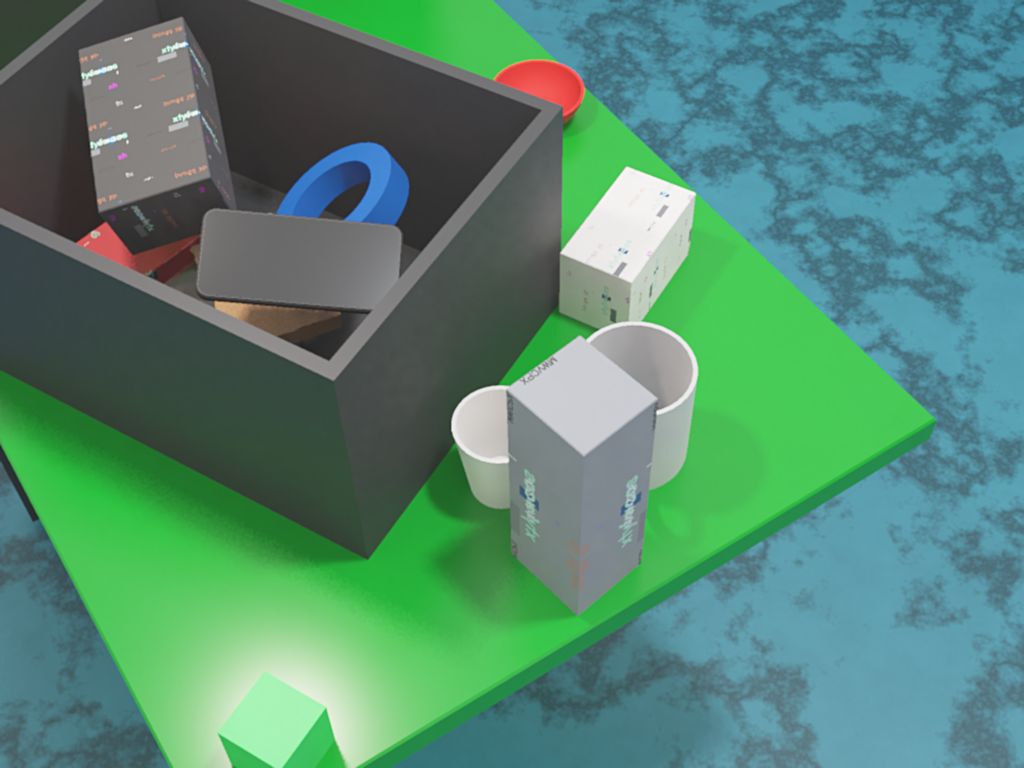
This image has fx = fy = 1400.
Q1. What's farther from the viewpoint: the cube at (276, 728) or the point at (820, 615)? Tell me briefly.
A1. The point at (820, 615) is deeper.

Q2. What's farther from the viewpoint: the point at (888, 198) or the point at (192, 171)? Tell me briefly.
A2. The point at (888, 198) is deeper.

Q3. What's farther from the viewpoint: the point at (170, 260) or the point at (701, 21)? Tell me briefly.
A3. The point at (701, 21) is deeper.

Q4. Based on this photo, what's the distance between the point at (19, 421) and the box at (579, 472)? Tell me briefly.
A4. Just about 519 mm.

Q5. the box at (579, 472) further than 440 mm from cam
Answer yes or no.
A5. yes

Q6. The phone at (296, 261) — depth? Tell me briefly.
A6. Its depth is about 1014 mm.

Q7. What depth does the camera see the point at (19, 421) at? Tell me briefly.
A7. I'd estimate 1148 mm.

